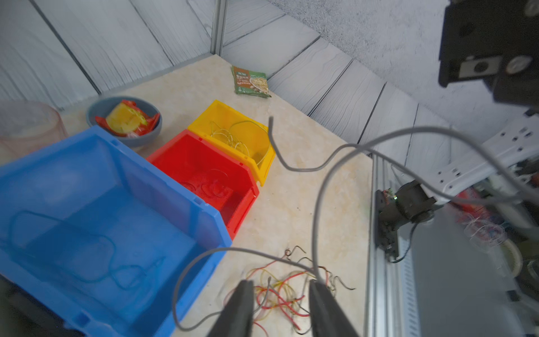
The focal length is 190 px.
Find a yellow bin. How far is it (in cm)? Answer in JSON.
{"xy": [238, 135], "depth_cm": 46.6}
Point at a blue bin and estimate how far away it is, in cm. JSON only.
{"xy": [105, 229], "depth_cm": 28.5}
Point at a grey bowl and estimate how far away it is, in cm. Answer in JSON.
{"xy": [102, 108], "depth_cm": 35.7}
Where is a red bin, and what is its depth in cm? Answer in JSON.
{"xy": [214, 176], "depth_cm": 39.6}
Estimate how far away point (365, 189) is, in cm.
60.3
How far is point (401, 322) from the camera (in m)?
0.40
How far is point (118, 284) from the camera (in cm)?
25.8
